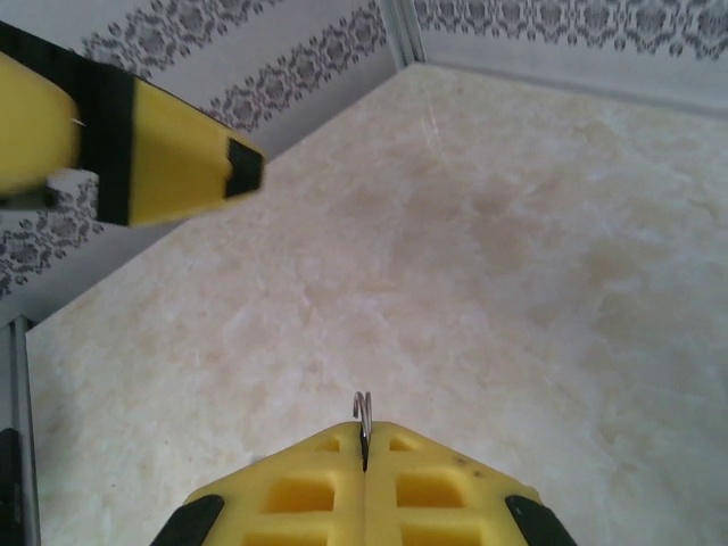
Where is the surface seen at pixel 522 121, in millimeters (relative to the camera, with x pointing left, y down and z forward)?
(-188, -186, 530)

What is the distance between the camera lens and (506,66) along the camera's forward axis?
636 millimetres

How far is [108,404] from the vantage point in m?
0.446

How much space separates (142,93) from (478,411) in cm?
27.8

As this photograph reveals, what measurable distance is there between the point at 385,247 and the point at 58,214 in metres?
0.449

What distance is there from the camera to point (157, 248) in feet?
2.031

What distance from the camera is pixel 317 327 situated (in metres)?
0.423

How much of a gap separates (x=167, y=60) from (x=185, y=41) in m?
0.035

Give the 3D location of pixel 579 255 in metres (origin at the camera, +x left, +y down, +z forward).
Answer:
(-0.183, -0.019, 0.378)

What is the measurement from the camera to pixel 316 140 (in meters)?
0.672

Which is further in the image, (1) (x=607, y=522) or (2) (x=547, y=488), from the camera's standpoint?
(2) (x=547, y=488)

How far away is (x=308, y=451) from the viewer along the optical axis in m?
0.078

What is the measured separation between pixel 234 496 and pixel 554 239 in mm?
389

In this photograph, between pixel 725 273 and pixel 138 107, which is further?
pixel 725 273

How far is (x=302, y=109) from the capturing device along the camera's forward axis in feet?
2.372

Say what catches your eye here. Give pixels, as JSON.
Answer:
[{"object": "small silver split ring", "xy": [362, 411]}]

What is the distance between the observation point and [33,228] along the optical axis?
0.580 meters

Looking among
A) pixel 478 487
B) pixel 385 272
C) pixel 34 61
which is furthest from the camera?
pixel 385 272
